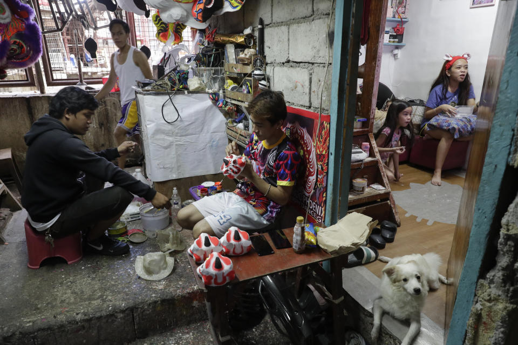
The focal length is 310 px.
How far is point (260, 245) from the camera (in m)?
1.988
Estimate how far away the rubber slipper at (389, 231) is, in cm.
290.6
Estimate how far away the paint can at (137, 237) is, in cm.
308.2
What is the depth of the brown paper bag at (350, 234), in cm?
189.1
